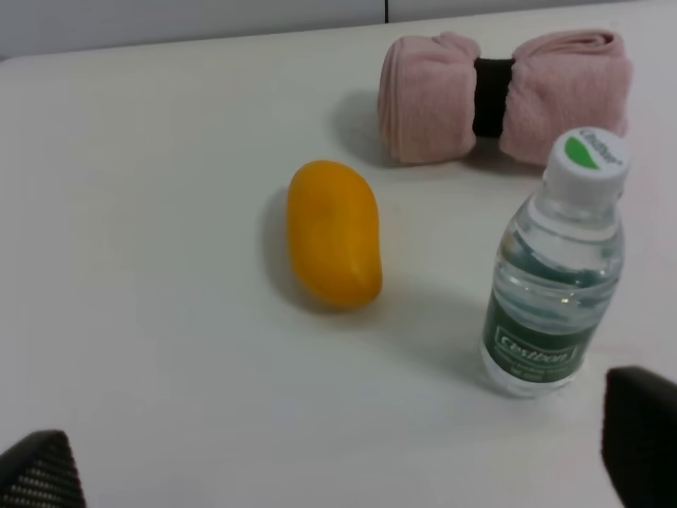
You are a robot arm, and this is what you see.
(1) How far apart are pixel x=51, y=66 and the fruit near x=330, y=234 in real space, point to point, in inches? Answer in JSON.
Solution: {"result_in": 17.2}
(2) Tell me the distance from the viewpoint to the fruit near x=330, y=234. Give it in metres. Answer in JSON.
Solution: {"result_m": 0.444}
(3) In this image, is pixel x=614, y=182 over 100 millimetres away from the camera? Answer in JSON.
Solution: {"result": true}
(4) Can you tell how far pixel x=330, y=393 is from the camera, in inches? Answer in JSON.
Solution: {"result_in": 16.6}
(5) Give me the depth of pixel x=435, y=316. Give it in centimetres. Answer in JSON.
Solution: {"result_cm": 45.4}
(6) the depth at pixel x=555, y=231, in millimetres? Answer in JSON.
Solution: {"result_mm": 303}
